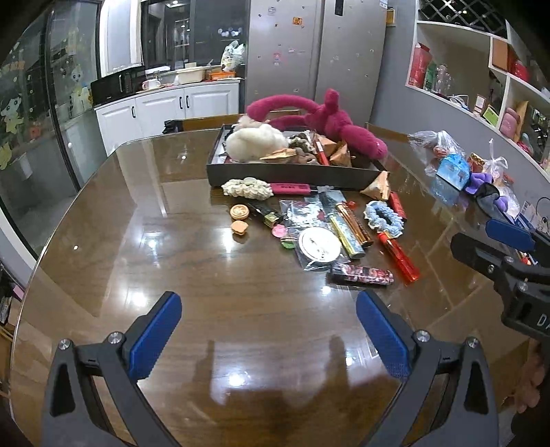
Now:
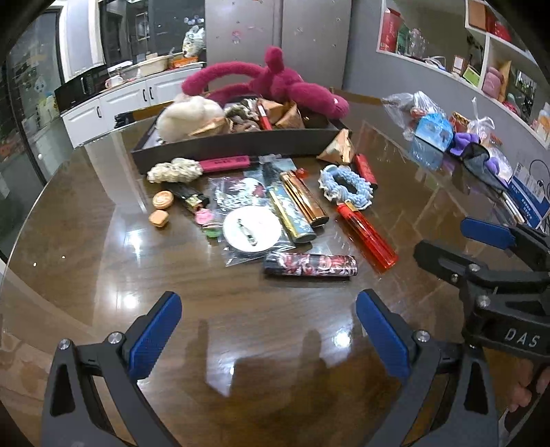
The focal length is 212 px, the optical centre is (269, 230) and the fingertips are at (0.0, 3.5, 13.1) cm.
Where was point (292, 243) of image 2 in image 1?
[349, 258]
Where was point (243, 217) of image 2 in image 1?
[314, 235]
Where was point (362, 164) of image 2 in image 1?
[395, 201]
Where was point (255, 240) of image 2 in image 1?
[325, 253]
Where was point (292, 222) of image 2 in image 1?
[350, 243]
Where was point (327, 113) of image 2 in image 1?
[371, 155]
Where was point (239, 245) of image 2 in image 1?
[314, 256]
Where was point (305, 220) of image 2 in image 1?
[358, 242]
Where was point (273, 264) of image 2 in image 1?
[338, 271]
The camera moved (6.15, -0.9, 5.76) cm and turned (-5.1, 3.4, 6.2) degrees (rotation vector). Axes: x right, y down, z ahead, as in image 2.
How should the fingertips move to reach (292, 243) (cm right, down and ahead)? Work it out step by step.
In image 1: (349, 258)
Lens distortion: too large to triangulate
Estimated depth ≈ 18.7 cm
Right of the camera = (x - centre x) · depth / focal length = (292 - 269) · 18.7 / 212 = 2.0 cm
Down from the camera = (y - centre y) · depth / focal length = (243 - 230) · 18.7 / 212 = 1.1 cm
From the fingertips = (right, down, depth) - fingertips = (2.0, 1.1, 18.7) - (0.0, 3.5, 13.1) = (2.0, -2.4, 5.6) cm
Would the fingertips close on that exact spot? no
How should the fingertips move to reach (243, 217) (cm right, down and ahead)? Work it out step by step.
In image 1: (314, 235)
Lens distortion: small
With the camera's turn undone = (314, 235) rotated by (5.1, -3.4, -6.2) degrees = (300, 212)
Parallax in x = 300 - 243 = 57 px
Pixels from centre = 300 - 269 = 31 px
Depth = (focal length · move right - pixels from centre · move ahead) / parallax = (212 · 6.15 - 31 · 5.76) / 57 = (1303.8 - 178.56) / 57 = 1125.24 / 57 = 19.7 cm
Right of the camera = (x - centre x) · depth / focal length = (243 - 269) · 19.7 / 212 = -2.4 cm
Down from the camera = (y - centre y) · depth / focal length = (217 - 230) · 19.7 / 212 = -1.2 cm
From the fingertips = (right, down, depth) - fingertips = (-2.4, -1.2, 19.7) - (0.0, 3.5, 13.1) = (-2.4, -4.7, 6.6) cm
Would the fingertips close on that exact spot? no
